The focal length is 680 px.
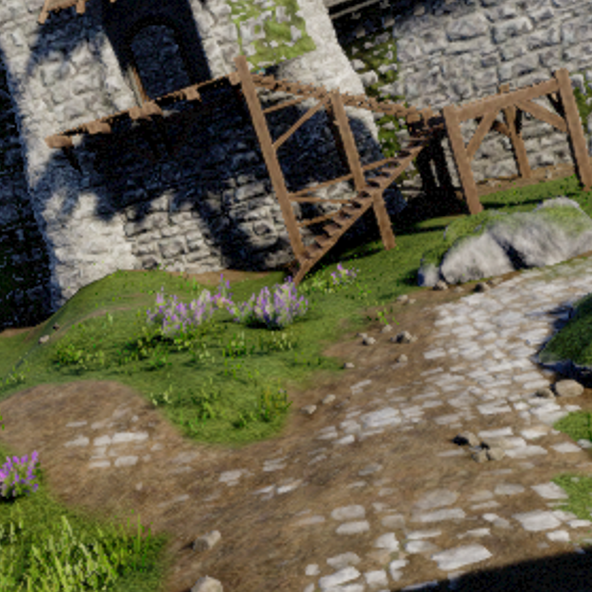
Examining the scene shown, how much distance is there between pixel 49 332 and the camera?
65.7 feet

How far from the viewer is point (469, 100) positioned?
23.9m

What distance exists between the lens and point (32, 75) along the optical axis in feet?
68.5

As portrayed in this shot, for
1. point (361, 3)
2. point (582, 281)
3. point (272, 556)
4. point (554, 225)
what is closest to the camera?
point (272, 556)

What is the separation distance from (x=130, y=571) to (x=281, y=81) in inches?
625

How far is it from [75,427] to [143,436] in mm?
1281

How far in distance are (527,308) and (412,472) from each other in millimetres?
5959

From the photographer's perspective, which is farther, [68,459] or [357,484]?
[68,459]

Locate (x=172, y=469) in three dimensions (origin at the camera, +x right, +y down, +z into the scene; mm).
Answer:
(-1692, 2331, 9087)

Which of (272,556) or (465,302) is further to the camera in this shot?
(465,302)

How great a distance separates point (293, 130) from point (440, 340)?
400 inches

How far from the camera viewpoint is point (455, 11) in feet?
76.1

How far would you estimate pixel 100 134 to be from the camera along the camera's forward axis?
20.3m

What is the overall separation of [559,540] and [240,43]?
62.0 ft

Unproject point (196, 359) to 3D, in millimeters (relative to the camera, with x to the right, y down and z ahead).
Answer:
(-1939, 1194, 12772)

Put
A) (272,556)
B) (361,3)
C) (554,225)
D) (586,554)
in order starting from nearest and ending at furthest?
(586,554) → (272,556) → (554,225) → (361,3)

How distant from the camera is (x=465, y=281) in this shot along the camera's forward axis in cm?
1515

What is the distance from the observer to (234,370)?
37.8 feet

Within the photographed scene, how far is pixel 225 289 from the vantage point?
1942 centimetres

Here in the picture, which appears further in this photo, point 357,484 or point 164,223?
point 164,223

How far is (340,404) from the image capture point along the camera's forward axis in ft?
34.4

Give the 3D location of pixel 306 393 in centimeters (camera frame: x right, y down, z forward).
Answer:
(11, 159, 1138)

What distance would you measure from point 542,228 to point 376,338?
460cm
